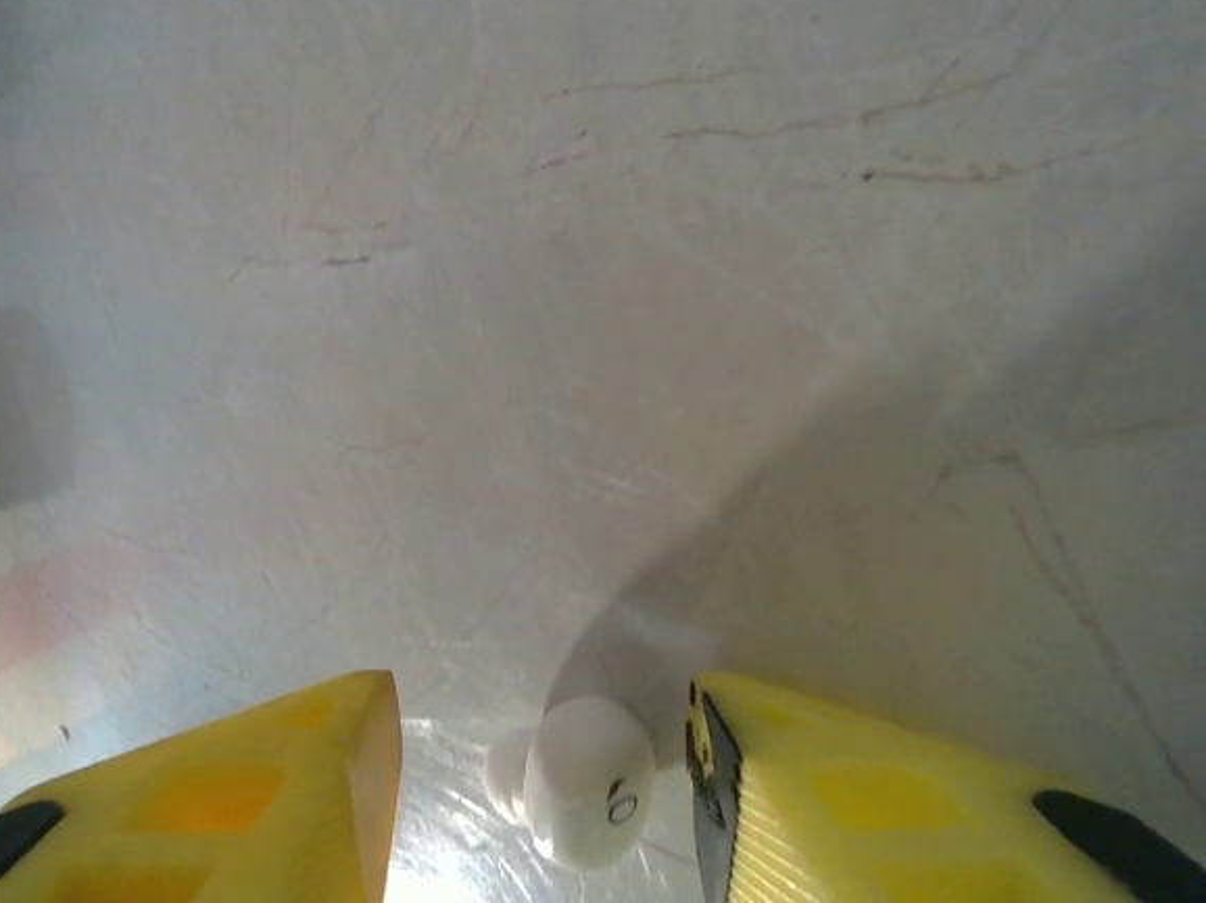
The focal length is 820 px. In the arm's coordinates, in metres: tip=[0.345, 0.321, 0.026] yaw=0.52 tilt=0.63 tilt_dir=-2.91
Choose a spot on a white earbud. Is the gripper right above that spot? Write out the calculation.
White earbud: at (591, 789)
Spot straight below the gripper: (602, 657)
Gap right in the picture ≈ 0.004 m
Gap up in the picture ≈ -0.011 m
Picture right, in the arm's axes = (cos(yaw), sin(yaw)) = (cos(0.52), sin(0.52)) = (0.868, 0.497)
Picture up, in the arm's axes = (-sin(yaw), cos(yaw)) = (-0.497, 0.868)
Move = gap right × picture right + gap up × picture up = 0.004 × (0.868, 0.497) + (-0.011) × (-0.497, 0.868) = (0.009, -0.008) m
New position = tip + move = (0.345, 0.321) + (0.009, -0.008) = (0.354, 0.313) m
Length of the move = √(0.009² + (-0.008)²) = 0.012 m
Lined up (within 0.02 m)? 0.012 < 0.02, so yes
